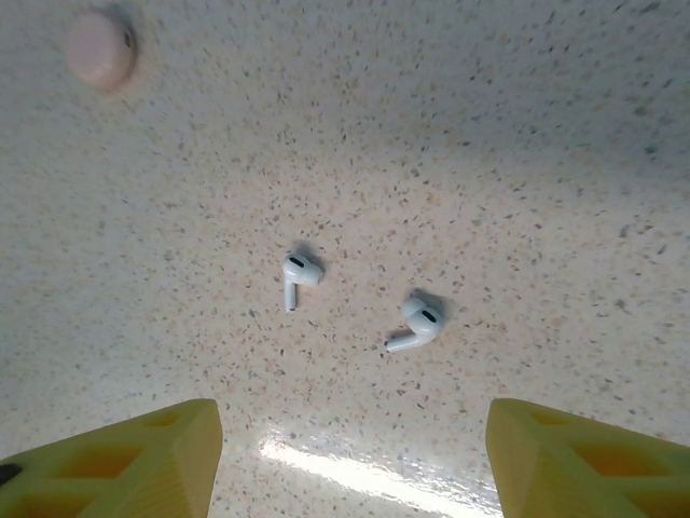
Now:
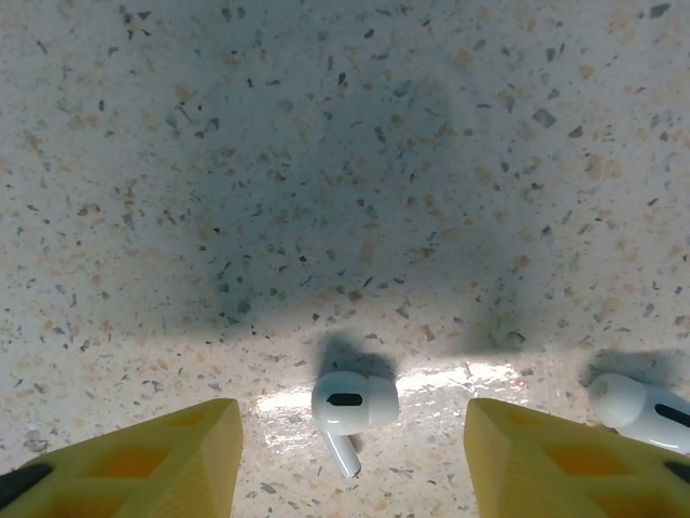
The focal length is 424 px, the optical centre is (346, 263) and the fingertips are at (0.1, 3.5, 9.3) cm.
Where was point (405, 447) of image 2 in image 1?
[318, 311]
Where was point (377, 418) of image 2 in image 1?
[307, 278]
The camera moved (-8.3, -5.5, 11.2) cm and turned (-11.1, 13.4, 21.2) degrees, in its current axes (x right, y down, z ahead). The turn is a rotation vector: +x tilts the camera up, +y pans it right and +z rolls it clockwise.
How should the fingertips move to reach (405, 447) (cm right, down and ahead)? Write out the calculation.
Same point in image 1: (318, 311)
Lens distortion: small
With the camera's turn undone = (318, 311) rotated by (11.1, -13.4, -21.2) degrees = (222, 256)
Parallax in y = 256 - 447 = -191 px
Pixels from centre = 256 - 263 = -7 px
Depth = (focal length * move down - pixels from centre * move ahead) / parallax = (424 * (-5.5) - (-7) * 11.2) / (-191) = (-2332 - (-78.4)) / (-191) = -2253.6 / (-191) = 11.8 cm
Right of the camera = (x - centre x) * depth / focal length = (405 - 346) * 11.8 / 424 = 1.6 cm
Down from the camera = (y - centre y) * depth / focal length = (447 - 263) * 11.8 / 424 = 5.1 cm
From the fingertips = (right, down, depth) - fingertips = (1.6, 5.1, 11.8) - (0.1, 3.5, 9.3) = (1.5, 1.6, 2.5) cm
Is that point where the fingertips would close? no
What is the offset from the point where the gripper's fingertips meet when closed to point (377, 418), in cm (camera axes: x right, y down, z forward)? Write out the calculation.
Same point in image 1: (307, 278)
Lens distortion: small
With the camera's turn undone = (307, 278) rotated by (11.1, -13.4, -21.2) degrees = (197, 229)
Parallax in y = 229 - 418 = -189 px
Pixels from centre = 229 - 263 = -34 px
Depth = (focal length * move down - pixels from centre * move ahead) / parallax = (424 * (-5.5) - (-34) * 11.2) / (-189) = (-2332 - (-380.8)) / (-189) = -1951.2 / (-189) = 10.3 cm
Right of the camera = (x - centre x) * depth / focal length = (377 - 346) * 10.3 / 424 = 0.8 cm
Down from the camera = (y - centre y) * depth / focal length = (418 - 263) * 10.3 / 424 = 3.8 cm
From the fingertips = (right, down, depth) - fingertips = (0.8, 3.8, 10.3) - (0.1, 3.5, 9.3) = (0.7, 0.3, 1.0) cm
Is that point where the fingertips would close? maybe
